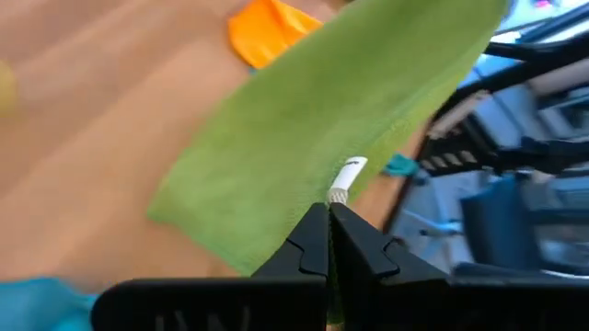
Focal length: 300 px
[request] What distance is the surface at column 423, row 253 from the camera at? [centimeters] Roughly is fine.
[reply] ~167 cm.
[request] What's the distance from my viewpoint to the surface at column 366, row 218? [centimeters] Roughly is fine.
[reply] ~57 cm.
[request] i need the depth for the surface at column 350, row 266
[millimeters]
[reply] ~75 mm.
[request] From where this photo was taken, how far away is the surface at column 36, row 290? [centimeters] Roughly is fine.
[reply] ~32 cm.
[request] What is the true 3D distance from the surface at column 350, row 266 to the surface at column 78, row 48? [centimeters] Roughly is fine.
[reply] ~46 cm.
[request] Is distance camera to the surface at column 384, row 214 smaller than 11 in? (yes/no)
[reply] No.
